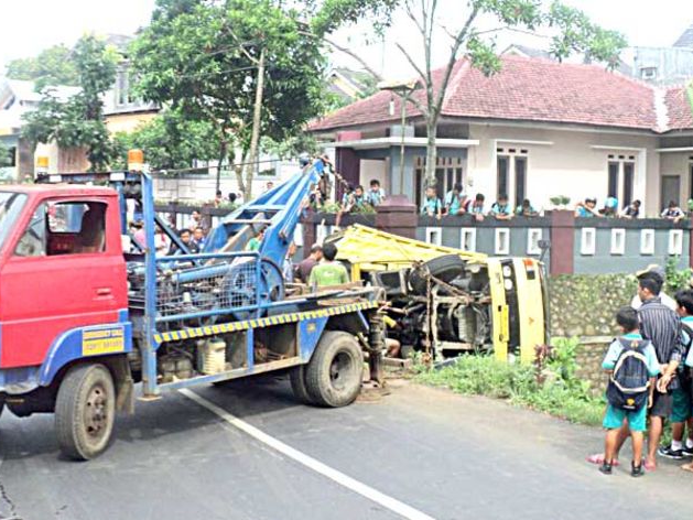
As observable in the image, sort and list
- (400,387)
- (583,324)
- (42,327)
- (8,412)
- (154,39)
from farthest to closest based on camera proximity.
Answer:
(154,39) → (583,324) → (400,387) → (8,412) → (42,327)

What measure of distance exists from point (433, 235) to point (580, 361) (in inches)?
152

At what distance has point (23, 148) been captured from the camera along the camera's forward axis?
44150 mm

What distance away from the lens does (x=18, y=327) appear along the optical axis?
8020mm

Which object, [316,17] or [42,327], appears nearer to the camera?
[42,327]

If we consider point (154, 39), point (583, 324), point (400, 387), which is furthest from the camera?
point (154, 39)

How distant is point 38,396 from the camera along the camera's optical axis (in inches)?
351

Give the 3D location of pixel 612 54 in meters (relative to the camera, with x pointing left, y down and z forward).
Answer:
(-5.40, -4.18, 19.64)

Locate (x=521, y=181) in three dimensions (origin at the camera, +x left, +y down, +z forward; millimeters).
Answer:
(-4952, -2227, 27354)

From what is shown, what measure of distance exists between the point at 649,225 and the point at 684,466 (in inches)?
535

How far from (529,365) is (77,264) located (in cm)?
638

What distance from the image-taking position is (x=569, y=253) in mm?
20466

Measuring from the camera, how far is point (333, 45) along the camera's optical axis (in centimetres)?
2166

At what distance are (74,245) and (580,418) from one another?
558 centimetres

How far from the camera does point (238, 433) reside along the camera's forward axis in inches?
384

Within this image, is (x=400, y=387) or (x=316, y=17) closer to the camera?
(x=400, y=387)

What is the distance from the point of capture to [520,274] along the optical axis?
555 inches

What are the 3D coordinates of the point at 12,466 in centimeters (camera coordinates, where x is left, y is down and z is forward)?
(288, 178, 840)

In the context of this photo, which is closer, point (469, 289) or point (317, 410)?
point (317, 410)

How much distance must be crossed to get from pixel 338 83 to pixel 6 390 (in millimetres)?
54380

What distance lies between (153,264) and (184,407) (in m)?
2.56

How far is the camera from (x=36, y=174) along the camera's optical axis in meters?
10.4

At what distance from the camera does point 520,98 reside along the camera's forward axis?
27.3m
